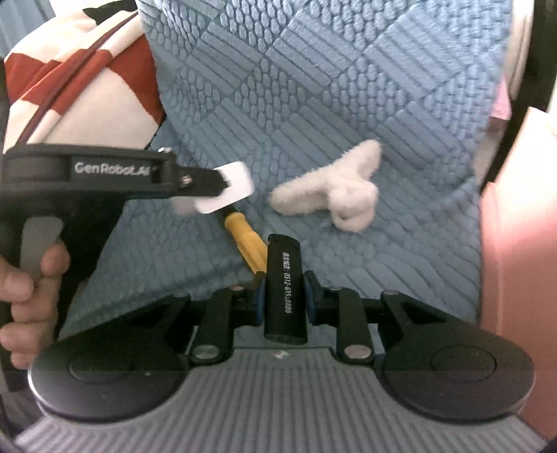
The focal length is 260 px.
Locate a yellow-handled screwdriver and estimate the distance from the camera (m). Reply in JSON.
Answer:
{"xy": [244, 240], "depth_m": 0.207}

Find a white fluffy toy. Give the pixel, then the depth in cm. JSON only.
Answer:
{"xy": [334, 192], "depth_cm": 20.3}

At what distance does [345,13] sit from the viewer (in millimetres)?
143

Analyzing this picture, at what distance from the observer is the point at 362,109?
204mm

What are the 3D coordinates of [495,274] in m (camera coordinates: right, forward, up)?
(0.164, 0.147, -0.044)

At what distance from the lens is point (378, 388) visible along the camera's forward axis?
0.044 m

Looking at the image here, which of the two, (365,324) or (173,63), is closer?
(365,324)

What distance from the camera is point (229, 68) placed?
221 mm

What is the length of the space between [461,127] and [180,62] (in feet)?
0.924

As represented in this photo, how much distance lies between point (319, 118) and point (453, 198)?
0.147 m

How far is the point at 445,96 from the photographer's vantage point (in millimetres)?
158

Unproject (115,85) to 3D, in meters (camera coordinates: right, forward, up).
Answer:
(-0.195, 0.222, 0.153)

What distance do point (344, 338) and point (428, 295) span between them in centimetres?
14.8

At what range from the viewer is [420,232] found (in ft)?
0.649

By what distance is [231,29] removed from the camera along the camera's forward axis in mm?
186

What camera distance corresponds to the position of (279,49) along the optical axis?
19.1cm

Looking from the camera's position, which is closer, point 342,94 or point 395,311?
point 395,311

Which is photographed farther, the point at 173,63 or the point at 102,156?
the point at 173,63

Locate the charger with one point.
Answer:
(232,192)

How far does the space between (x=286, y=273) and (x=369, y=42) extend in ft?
0.581
